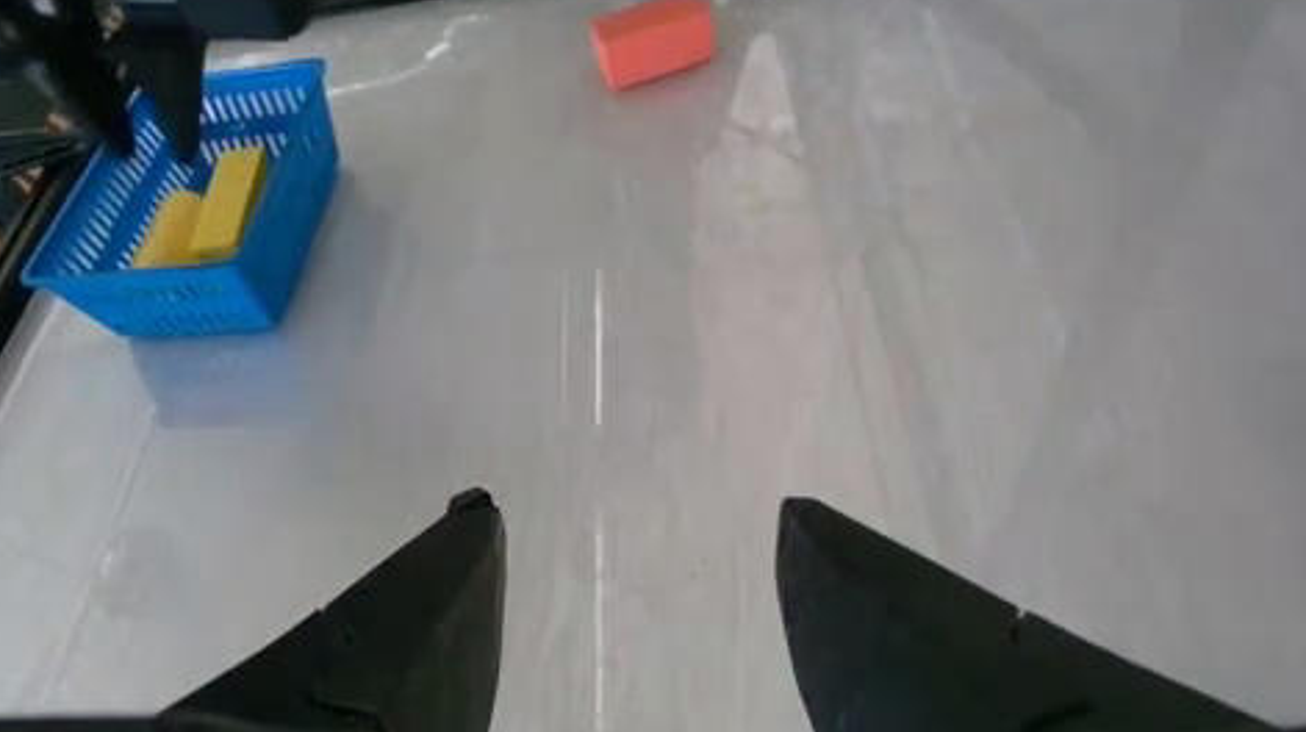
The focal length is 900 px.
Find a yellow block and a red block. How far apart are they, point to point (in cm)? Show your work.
Yellow block: at (237, 178), depth ≈ 46.0 cm
Red block: at (650, 37), depth ≈ 47.9 cm
Gap across the image ≈ 22.8 cm
Depth gap = 47.9 - 46.0 = 1.9 cm
Total distance = sqrt(gap across the image^2 + depth gap^2) = sqrt(22.8^2 + 1.9^2) = 22.9 cm
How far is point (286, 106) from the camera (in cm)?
48.1
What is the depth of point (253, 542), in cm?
36.2
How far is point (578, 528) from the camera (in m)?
0.337
